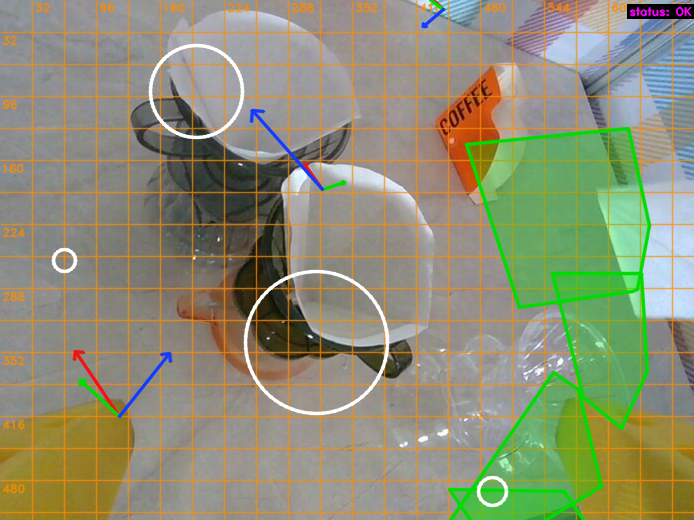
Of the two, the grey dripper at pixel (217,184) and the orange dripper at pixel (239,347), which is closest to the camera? Closer: the grey dripper
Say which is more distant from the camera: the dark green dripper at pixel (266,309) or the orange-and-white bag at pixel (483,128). The orange-and-white bag is further.
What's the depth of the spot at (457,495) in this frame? It's 401 mm away.
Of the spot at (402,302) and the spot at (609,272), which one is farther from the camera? The spot at (609,272) lies farther out.
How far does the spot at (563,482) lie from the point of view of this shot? Close to 465 mm.
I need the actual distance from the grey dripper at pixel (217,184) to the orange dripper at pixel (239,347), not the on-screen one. I get 130 mm.
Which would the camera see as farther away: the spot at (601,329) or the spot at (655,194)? It's the spot at (601,329).
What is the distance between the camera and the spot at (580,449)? It's roughly 85 mm from the lens.
